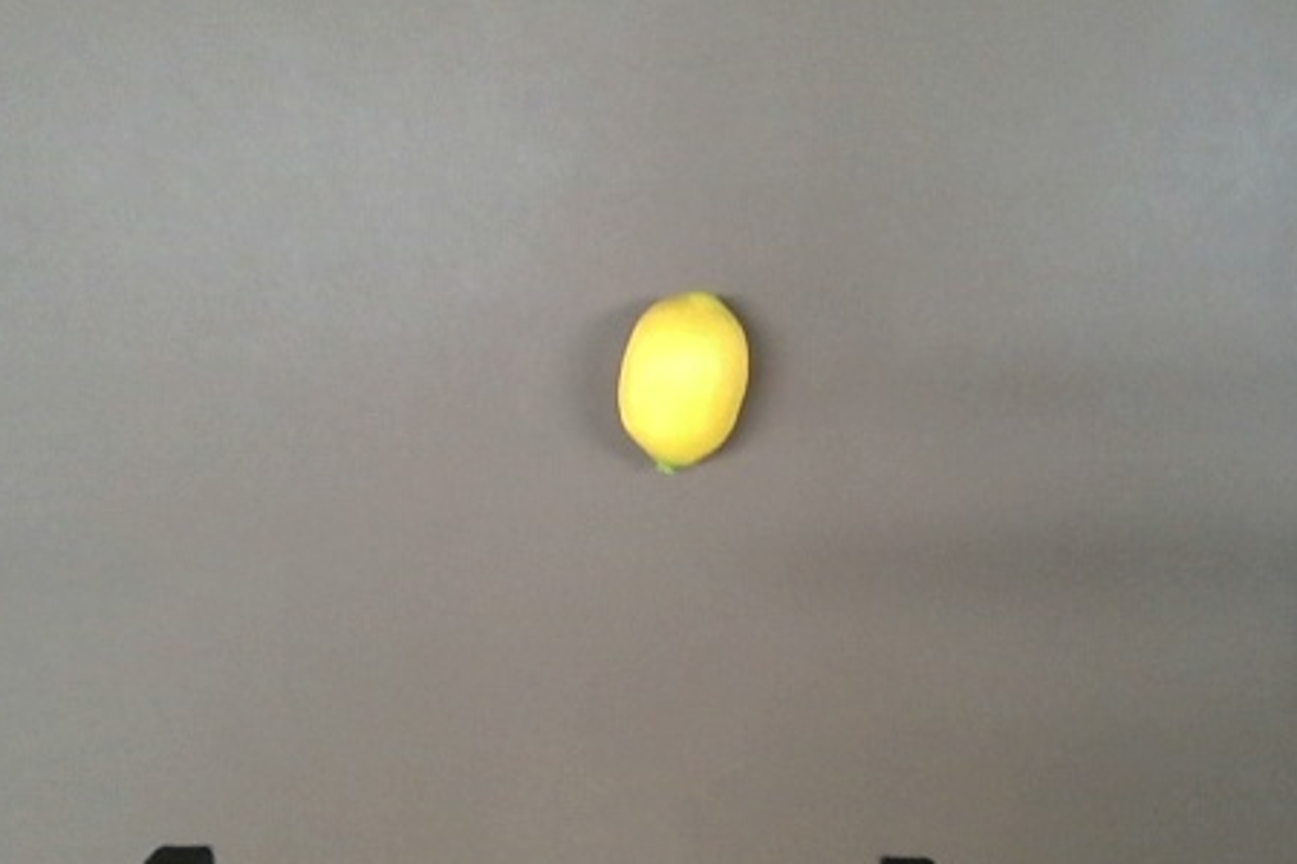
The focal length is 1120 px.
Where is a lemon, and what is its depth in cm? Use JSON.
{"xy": [688, 353], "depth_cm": 53.4}
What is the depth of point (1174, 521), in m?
0.593
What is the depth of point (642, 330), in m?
0.546
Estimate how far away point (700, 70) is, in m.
0.563
